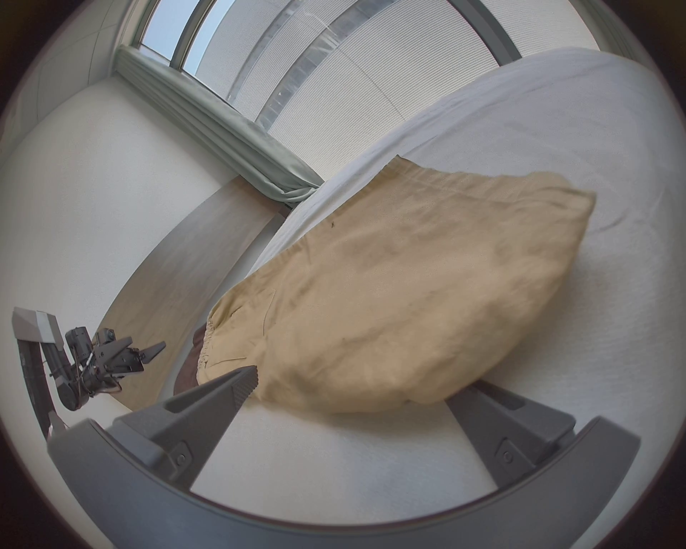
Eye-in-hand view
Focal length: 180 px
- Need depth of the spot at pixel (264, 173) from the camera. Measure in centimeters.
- 105.1 cm
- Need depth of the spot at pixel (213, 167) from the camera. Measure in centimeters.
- 100.7 cm
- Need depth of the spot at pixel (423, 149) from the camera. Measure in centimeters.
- 25.4 cm
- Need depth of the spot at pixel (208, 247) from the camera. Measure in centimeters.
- 85.3 cm
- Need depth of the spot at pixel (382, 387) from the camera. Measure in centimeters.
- 7.1 cm
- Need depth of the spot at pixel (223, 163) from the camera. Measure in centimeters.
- 105.9 cm
